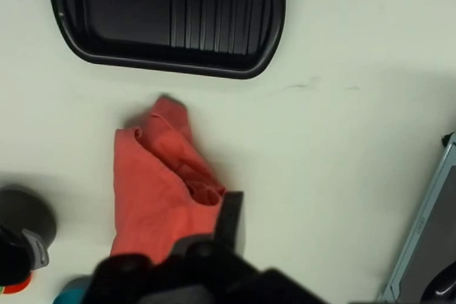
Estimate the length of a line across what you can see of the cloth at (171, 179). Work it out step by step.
Actual span ≈ 13.3 cm
Edges: (114, 178), (218, 181)
Span in pixels = √((218 - 114)² + (181 - 178)²) = 104 px
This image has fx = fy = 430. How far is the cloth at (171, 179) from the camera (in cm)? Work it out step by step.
Distance = focal length · actual span / span in pixels = 430 · 13.3 / 104 = 55.0 cm
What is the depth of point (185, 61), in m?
0.521
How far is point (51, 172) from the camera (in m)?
0.609
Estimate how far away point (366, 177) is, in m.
0.618
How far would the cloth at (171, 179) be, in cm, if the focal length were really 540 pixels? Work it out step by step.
Distance = focal length · actual span / span in pixels = 540 · 13.3 / 104 = 69.1 cm
